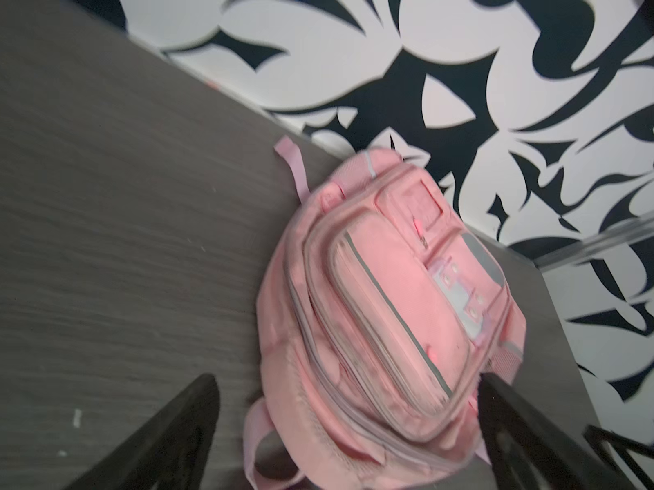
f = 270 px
[INFO] the bag at column 388, row 322 observed depth (inches): 11.9
[INFO] the spot at pixel column 345, row 133-the spot at pixel column 101, row 357 closer to camera: spot at pixel column 101, row 357
[INFO] camera range to the spot at pixel column 20, row 246 (inches): 8.9
[INFO] distance between the spot at pixel column 406, row 286 and the bag at column 388, row 322 (inches): 2.4
[INFO] spatial distance the spot at pixel column 65, row 435 to the spot at pixel column 270, row 213 (inches): 9.6
[INFO] range to the spot at pixel column 65, row 435 (inches): 7.8
[INFO] the spot at pixel column 406, row 286 depth from viewpoint (inches): 13.5
[INFO] the spot at pixel column 316, row 104 camera depth (inches): 18.0
